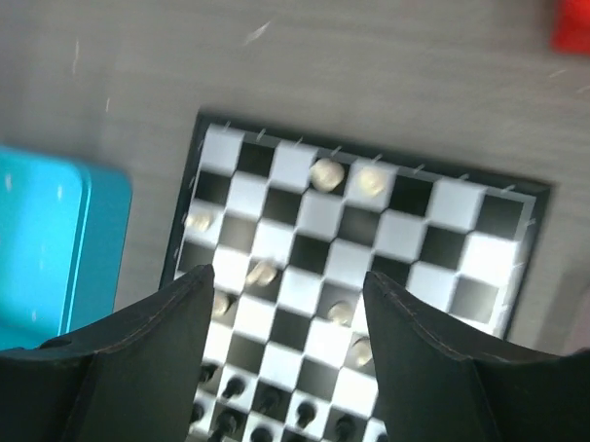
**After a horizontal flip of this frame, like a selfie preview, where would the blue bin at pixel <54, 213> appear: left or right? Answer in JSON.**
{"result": "right"}

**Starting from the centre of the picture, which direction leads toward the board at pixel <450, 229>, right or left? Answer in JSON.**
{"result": "right"}

